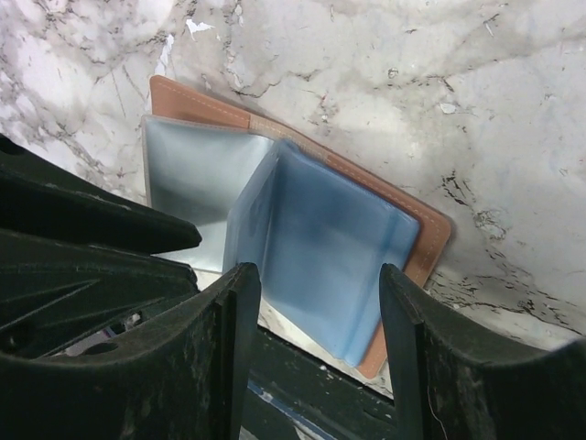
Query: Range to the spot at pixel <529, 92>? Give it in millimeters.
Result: 109 millimeters
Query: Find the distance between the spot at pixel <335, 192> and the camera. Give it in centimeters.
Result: 16.8 centimeters
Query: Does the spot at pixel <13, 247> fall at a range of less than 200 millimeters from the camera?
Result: yes
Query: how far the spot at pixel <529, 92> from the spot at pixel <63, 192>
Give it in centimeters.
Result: 16.9 centimeters
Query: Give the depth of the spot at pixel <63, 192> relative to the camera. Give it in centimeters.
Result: 16.3 centimeters
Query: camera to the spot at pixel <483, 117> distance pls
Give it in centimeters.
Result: 12.1 centimeters
